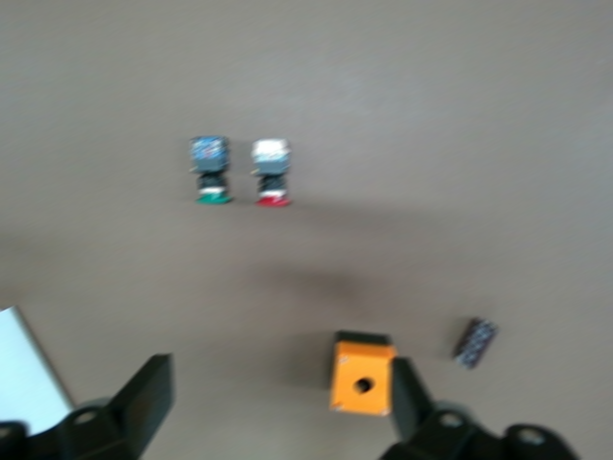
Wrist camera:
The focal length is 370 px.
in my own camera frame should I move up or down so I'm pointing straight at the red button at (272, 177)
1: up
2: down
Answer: 1
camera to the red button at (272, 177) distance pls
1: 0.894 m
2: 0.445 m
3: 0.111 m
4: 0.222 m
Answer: 2
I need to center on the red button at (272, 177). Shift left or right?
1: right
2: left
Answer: 2
